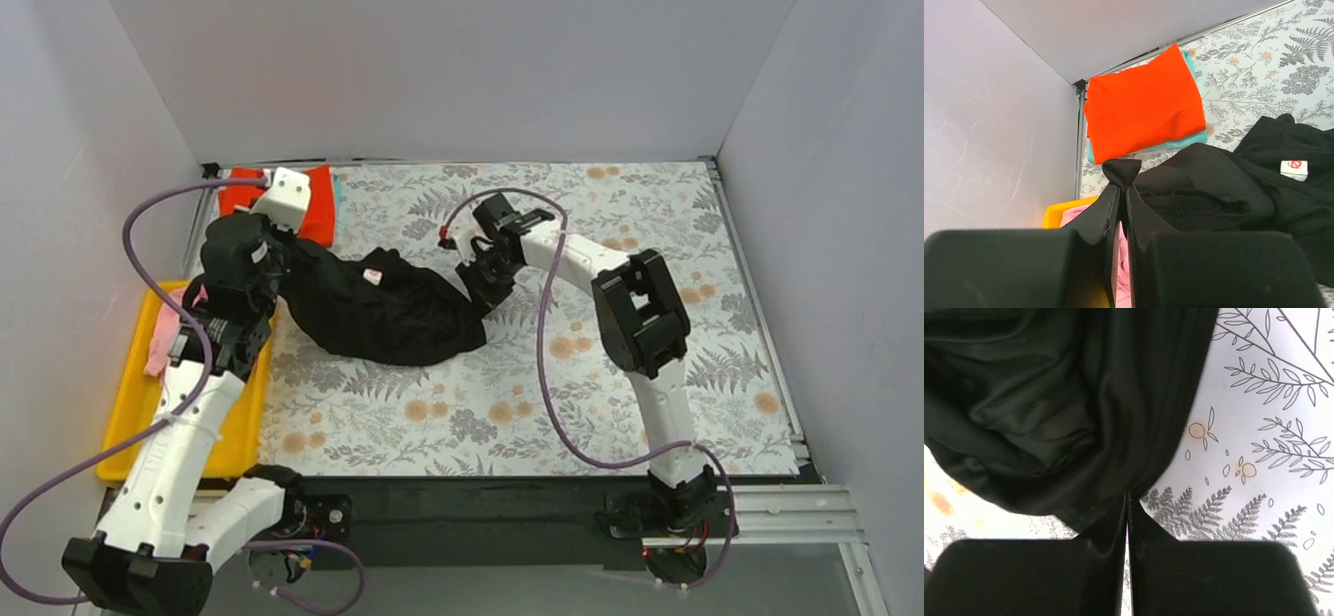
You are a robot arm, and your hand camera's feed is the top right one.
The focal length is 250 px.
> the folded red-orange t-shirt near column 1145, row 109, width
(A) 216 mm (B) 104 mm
(A)
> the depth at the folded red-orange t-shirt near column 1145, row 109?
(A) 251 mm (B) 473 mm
(B)
